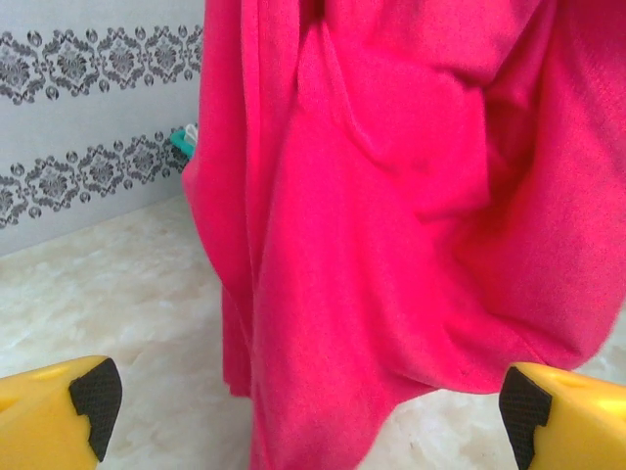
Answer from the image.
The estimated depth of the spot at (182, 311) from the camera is 394 millimetres.
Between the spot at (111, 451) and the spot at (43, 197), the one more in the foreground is the spot at (111, 451).
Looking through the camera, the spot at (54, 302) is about 399 millimetres away.
